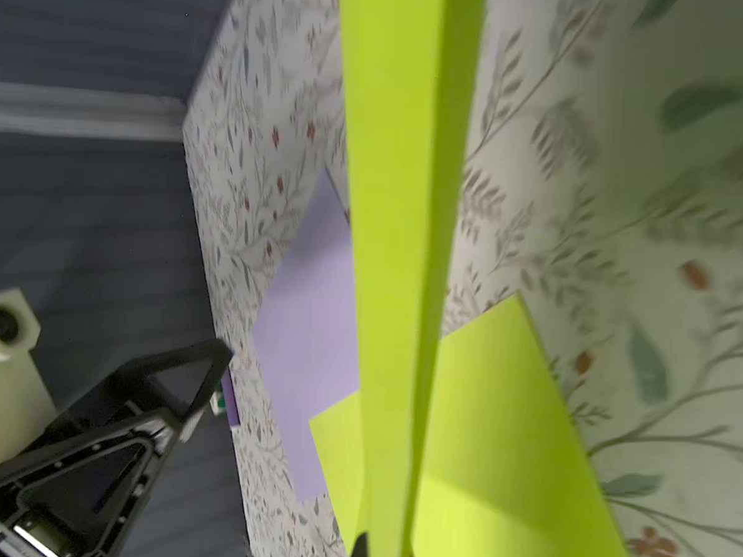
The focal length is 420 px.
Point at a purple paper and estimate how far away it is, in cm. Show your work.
Location: (306, 340)
Opposite edges: (299, 228), (312, 498)
Apparent size = sqrt((312 - 299)^2 + (498 - 228)^2) = 270 px
True size: about 26.2 cm
Depth = focal length * true size / apparent size = 420 * 26.2 / 270 = 40.8 cm
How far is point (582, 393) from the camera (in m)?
0.17
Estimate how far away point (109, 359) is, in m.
0.68
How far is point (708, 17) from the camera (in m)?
0.12
